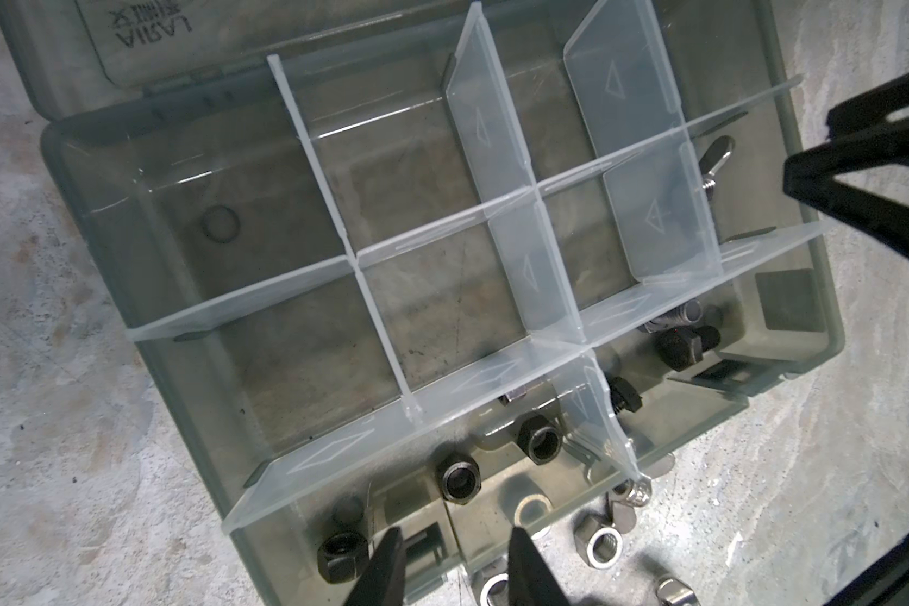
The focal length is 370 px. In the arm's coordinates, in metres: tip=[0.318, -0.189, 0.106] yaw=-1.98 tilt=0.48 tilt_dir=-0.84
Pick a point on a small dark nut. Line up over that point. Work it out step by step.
Small dark nut: pixel (345, 549)
Going straight down, the gripper lands at: (411, 433)
Gap right in the image ≈ -0.032 m
Gap up in the image ≈ -0.043 m
Image right, in the arm's axes = (cos(yaw), sin(yaw)) = (cos(-1.98), sin(-1.98)) = (-0.398, -0.917)
Image up, in the arm's axes = (-sin(yaw), cos(yaw)) = (0.917, -0.398)
Move = gap right · image right + gap up · image up = -0.032 · (-0.398, -0.917) + (-0.043) · (0.917, -0.398) = (-0.027, 0.046) m
New position = tip + move = (0.318, -0.189) + (-0.027, 0.046) = (0.291, -0.143) m
Distance to move = √((-0.027)² + 0.046²) = 0.053 m
Lined up before the move (within 0.02 m)? 0.053 ≥ 0.02, so no
